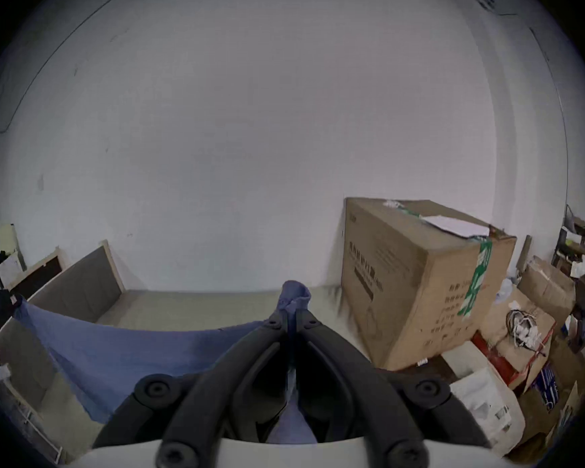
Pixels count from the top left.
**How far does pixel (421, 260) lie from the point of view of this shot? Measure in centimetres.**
37.7 cm

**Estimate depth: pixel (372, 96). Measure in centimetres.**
73.2 cm

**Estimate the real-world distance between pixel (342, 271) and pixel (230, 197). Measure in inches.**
28.5 in

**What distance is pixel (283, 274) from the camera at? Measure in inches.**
40.8 in

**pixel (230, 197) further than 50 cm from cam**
Yes

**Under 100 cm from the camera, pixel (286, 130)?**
Yes

